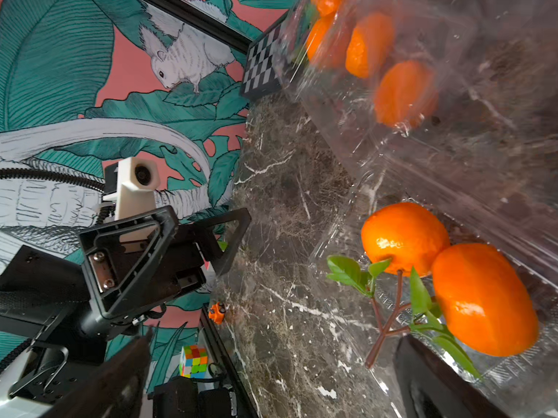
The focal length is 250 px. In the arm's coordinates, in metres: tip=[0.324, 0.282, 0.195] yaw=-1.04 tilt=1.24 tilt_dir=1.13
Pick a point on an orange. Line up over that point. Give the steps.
Orange: pixel (483, 298)
Going straight down, the gripper lands at: (452, 340)
Error right in the picture ≈ 0.028 m
Error up in the picture ≈ 0.022 m
Picture right, in the arm's axes = (cos(yaw), sin(yaw)) = (cos(-1.04), sin(-1.04)) = (0.506, -0.862)
Picture up, in the arm's axes = (-sin(yaw), cos(yaw)) = (0.862, 0.506)
Move = error right × picture right + error up × picture up = 0.028 × (0.506, -0.862) + 0.022 × (0.862, 0.506) = (0.033, -0.013) m
Target = tip + move = (0.324, 0.282) + (0.033, -0.013) = (0.357, 0.269) m
Distance to move = √(0.033² + (-0.013)²) = 0.035 m
Already lined up (within 0.02 m)? 0.035 ≥ 0.02, so no
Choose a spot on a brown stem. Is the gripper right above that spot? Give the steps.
Brown stem: pixel (373, 355)
Going straight down, the gripper lands at: (452, 340)
Error right in the picture ≈ -0.093 m
Error up in the picture ≈ -0.016 m
Picture right, in the arm's axes = (cos(yaw), sin(yaw)) = (cos(-1.04), sin(-1.04)) = (0.506, -0.862)
Picture up, in the arm's axes = (-sin(yaw), cos(yaw)) = (0.862, 0.506)
Move = error right × picture right + error up × picture up = -0.093 × (0.506, -0.862) + (-0.016) × (0.862, 0.506) = (-0.061, 0.072) m
Target = tip + move = (0.324, 0.282) + (-0.061, 0.072) = (0.263, 0.354) m
Distance to move = √((-0.061)² + 0.072²) = 0.094 m
Lined up (within 0.02 m)? 0.094 ≥ 0.02, so no
